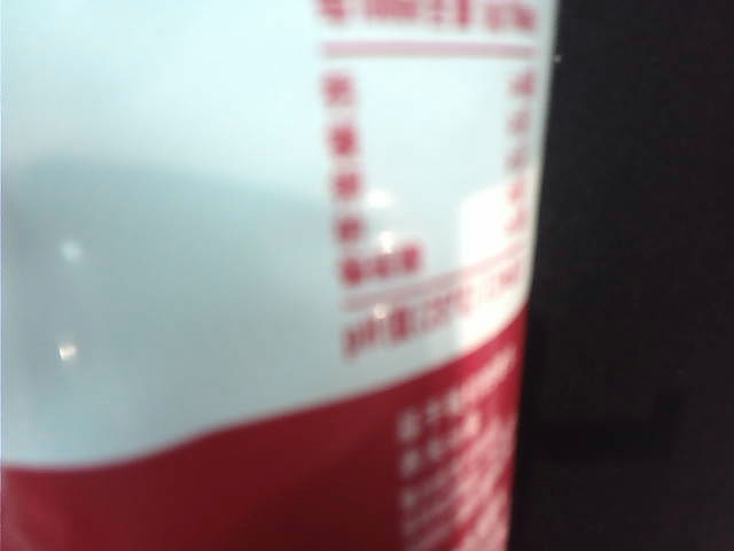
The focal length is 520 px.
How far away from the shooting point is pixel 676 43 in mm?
83

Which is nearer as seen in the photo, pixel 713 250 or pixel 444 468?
pixel 444 468

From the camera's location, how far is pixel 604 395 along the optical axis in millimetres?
106

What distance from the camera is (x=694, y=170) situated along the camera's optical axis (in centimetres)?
9.1

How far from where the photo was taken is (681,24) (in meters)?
0.082

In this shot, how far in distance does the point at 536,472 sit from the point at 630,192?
0.061 metres

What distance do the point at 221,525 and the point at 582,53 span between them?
9.6 cm

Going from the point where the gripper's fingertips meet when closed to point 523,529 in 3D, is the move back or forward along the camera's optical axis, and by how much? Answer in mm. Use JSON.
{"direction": "forward", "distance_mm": 23}

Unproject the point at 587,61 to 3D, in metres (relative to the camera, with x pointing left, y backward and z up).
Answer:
(-0.034, -0.084, 0.035)

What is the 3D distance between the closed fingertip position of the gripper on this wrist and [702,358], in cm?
7.8

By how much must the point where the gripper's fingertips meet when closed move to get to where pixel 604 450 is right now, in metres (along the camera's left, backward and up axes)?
(-0.058, -0.016, 0.001)

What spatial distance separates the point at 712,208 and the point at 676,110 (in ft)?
0.064

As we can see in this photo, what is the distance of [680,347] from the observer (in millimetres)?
103

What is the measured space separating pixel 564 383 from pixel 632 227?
1.31 inches

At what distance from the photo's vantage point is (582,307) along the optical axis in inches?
3.90

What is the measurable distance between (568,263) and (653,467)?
53 mm

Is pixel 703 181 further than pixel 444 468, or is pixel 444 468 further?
pixel 703 181

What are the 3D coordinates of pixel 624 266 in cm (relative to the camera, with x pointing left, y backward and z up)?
(-4.6, -9.7, 0.2)

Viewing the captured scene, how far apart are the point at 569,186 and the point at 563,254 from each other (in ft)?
0.041

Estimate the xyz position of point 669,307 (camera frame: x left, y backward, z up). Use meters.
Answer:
(-0.056, -0.100, -0.006)

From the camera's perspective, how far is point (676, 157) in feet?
0.295

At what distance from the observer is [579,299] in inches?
3.87

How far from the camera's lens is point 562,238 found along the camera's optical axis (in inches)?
3.70
